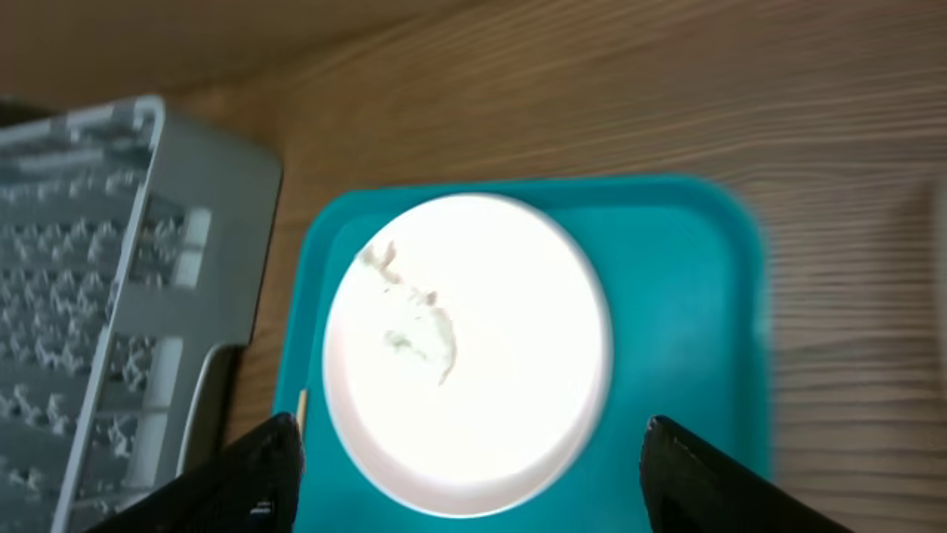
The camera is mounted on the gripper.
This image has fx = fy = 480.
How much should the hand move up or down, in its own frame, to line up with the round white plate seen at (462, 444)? down 14.4 cm
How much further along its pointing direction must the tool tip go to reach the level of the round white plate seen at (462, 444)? ~14.3 cm
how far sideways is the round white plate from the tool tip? left 0.5 cm
